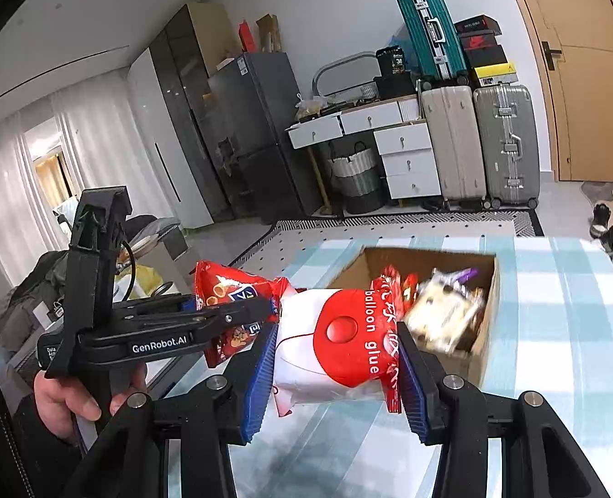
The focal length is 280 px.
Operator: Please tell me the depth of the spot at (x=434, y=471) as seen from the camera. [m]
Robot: Approximately 0.203 m.
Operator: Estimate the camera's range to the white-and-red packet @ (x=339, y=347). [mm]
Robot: It's about 97 mm away.
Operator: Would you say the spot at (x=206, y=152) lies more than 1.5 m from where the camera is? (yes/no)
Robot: yes
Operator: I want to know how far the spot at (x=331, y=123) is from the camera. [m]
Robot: Its depth is about 1.911 m.
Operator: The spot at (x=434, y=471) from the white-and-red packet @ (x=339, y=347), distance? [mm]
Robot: 254 mm
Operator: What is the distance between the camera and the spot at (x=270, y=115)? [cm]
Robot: That's 213.0 cm.
